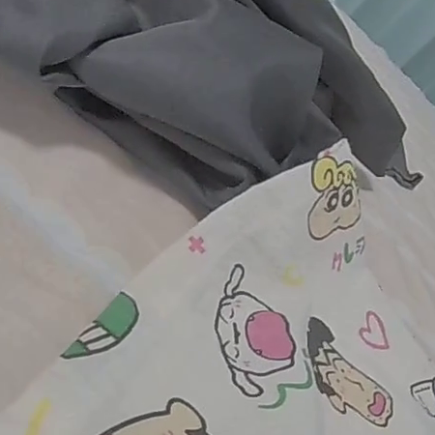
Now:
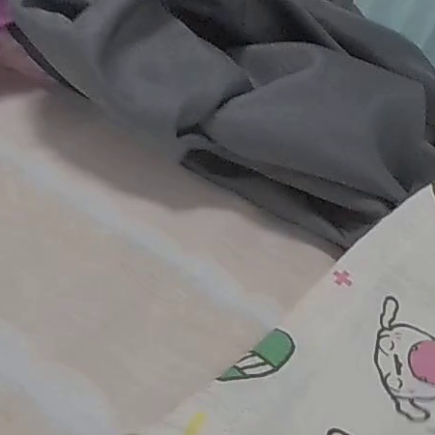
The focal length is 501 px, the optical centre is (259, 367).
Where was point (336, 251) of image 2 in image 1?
[198, 211]
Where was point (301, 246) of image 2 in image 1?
[162, 199]
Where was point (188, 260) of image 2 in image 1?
[36, 204]
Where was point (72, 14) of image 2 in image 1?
out of view
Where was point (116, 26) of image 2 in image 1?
out of view
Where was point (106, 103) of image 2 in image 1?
out of view
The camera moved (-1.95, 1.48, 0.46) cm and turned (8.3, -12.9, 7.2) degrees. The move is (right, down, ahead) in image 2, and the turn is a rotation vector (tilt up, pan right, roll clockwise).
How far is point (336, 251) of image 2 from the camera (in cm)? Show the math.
Same point in image 1: (198, 211)
Lens distortion: too large to triangulate
Estimated depth ≈ 23.1 cm
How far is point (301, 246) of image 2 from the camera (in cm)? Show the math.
Same point in image 1: (162, 199)
Lens distortion: too large to triangulate
Estimated depth ≈ 22.2 cm
